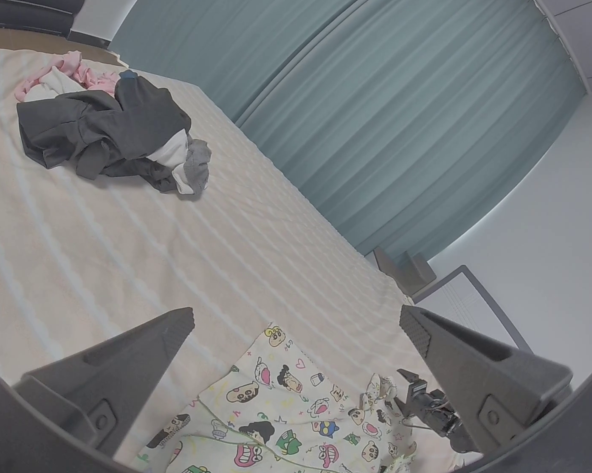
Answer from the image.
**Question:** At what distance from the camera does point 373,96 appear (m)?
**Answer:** 1.147 metres

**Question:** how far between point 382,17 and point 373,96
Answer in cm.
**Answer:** 54.7 centimetres

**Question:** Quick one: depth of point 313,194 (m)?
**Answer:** 1.493 metres

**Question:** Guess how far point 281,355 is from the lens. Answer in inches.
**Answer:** 16.3 inches

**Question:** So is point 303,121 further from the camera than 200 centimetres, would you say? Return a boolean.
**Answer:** False

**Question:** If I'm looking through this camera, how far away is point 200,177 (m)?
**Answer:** 0.467 metres

